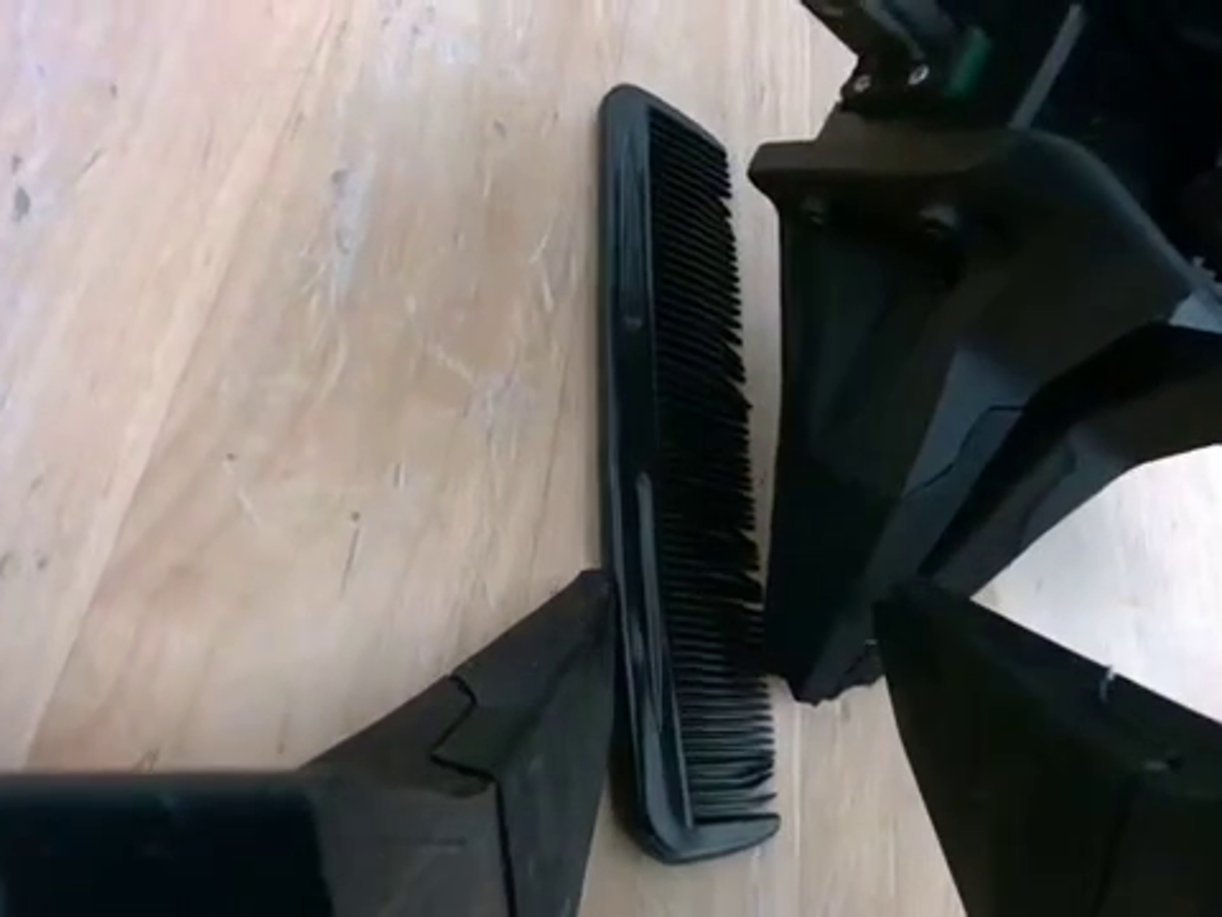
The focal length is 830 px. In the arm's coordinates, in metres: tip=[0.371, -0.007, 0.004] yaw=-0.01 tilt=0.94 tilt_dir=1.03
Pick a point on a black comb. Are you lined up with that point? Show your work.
Black comb: at (668, 459)
Where the gripper would land, going straight down: (710, 616)
Offset right in the image ≈ -0.008 m
Offset up in the image ≈ 0.021 m
Image right, in the arm's axes = (cos(yaw), sin(yaw)) = (cos(-0.01), sin(-0.01)) = (1.000, -0.010)
Image up, in the arm's axes = (-sin(yaw), cos(yaw)) = (0.010, 1.000)
Move = offset right × image right + offset up × image up = -0.008 × (1.000, -0.010) + 0.021 × (0.010, 1.000) = (-0.008, 0.021) m
New position = tip + move = (0.371, -0.007) + (-0.008, 0.021) = (0.363, 0.014) m
Distance to move = √((-0.008)² + 0.021²) = 0.022 m
Lined up (within 0.02 m)? 0.022 ≥ 0.02, so no
